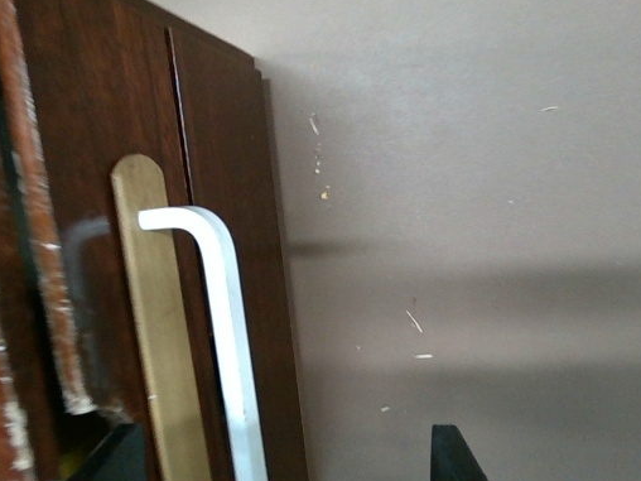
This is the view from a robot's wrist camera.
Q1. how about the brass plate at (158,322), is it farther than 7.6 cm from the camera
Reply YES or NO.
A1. YES

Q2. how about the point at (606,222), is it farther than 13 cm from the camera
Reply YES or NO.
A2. YES

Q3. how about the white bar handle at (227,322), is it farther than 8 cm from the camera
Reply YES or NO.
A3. YES

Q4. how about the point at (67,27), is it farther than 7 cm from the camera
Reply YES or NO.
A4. YES

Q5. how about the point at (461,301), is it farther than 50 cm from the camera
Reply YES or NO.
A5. NO

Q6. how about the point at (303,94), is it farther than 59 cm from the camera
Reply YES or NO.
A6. NO

